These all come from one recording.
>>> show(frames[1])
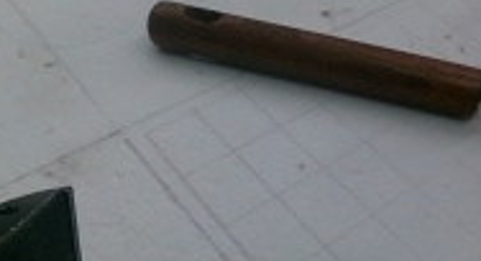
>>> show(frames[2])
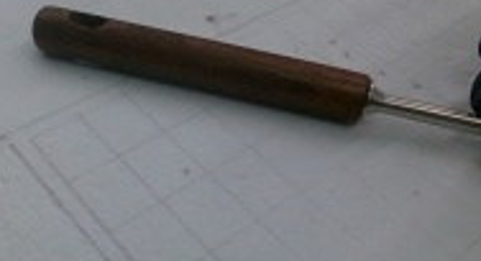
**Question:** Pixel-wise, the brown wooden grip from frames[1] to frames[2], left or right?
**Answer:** left

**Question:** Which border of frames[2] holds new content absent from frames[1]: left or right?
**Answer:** right

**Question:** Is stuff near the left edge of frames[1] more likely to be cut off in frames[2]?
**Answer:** yes

